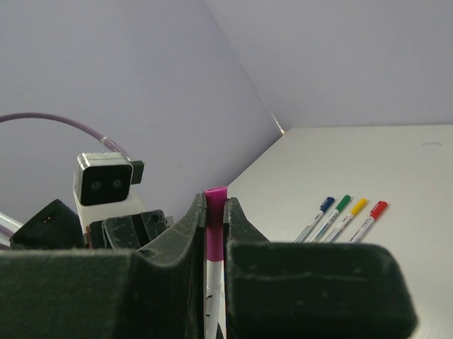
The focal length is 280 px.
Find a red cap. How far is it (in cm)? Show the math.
Location: (381, 205)
Edges: (371, 217), (385, 201)
Size in pixels = √((385 - 371)² + (217 - 201)²) = 21 px
Physical size ≈ 3.8 cm
Distance from the camera = focal length × physical size / size in pixels = 280 × 3.8 / 21 = 50.7 cm
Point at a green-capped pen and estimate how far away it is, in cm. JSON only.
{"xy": [324, 227], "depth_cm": 53.4}
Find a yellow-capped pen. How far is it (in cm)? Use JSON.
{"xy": [362, 203], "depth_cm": 52.7}
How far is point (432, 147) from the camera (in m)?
0.549
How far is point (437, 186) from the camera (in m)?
0.470
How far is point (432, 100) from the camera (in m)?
0.563
